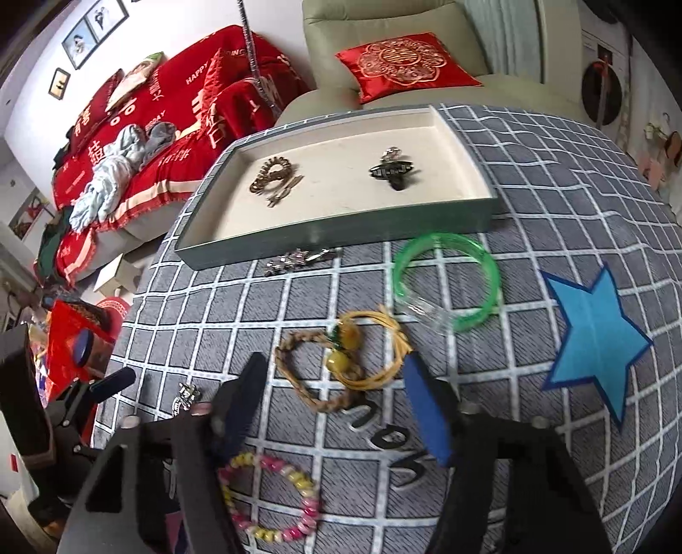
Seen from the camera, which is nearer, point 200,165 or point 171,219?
point 200,165

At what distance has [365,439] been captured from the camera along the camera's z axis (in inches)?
5.18

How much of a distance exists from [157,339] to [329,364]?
7.53 inches

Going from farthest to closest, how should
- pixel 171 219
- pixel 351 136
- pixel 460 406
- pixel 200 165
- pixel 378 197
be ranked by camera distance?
1. pixel 171 219
2. pixel 200 165
3. pixel 351 136
4. pixel 378 197
5. pixel 460 406

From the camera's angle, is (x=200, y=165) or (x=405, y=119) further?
(x=200, y=165)

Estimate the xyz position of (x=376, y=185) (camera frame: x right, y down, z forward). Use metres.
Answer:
(0.041, -0.102, 0.236)

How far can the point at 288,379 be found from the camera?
0.157 m

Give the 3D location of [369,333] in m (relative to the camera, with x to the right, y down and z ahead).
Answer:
(0.023, 0.027, 0.166)

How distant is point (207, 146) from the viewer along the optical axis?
781 millimetres

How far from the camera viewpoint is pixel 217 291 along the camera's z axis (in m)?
0.225

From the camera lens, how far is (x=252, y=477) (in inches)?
5.17

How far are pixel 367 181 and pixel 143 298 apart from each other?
11.32 inches

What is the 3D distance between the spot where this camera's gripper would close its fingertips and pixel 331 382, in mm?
32

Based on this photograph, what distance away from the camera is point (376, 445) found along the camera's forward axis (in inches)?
5.03

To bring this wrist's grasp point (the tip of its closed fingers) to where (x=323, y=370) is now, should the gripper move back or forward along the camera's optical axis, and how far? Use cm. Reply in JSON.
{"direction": "forward", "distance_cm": 3.2}

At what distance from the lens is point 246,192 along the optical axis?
0.972 ft

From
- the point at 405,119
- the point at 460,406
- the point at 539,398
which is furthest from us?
the point at 405,119

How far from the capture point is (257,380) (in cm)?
10.0

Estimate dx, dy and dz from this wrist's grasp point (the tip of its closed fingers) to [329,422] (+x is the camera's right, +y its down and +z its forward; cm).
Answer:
(-0.4, 4.1, 1.3)

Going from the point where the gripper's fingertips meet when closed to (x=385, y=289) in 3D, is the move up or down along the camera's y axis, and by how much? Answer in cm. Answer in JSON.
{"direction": "up", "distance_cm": 3.8}

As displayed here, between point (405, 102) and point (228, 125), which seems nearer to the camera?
point (405, 102)

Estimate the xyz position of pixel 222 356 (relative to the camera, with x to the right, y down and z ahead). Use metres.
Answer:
(-0.086, 0.050, 0.185)

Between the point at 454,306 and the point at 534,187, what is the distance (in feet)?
0.558

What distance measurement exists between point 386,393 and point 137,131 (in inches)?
73.14

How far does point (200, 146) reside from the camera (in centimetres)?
80.1

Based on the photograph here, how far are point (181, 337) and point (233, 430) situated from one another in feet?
0.568

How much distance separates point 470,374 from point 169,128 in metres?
1.677
